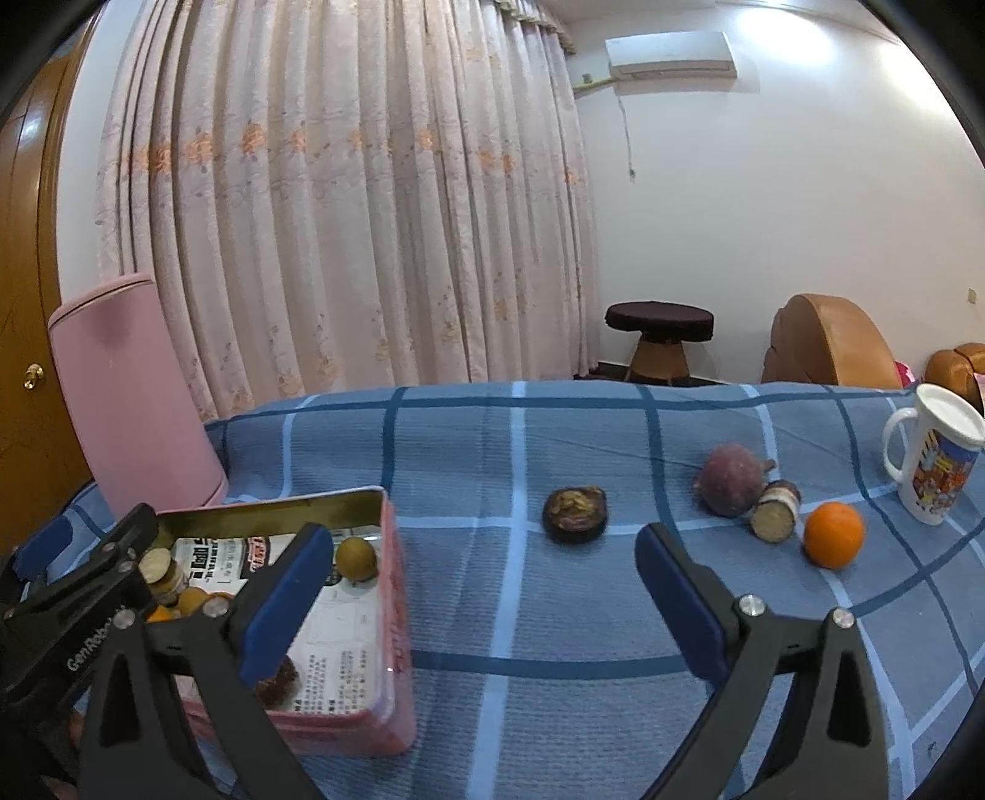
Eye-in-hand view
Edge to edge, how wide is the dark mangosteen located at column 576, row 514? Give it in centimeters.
4.2 cm
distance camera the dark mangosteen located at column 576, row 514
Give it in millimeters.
221 mm
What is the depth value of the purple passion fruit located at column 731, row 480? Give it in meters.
0.202 m
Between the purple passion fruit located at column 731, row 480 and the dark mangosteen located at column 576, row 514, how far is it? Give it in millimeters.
106 mm
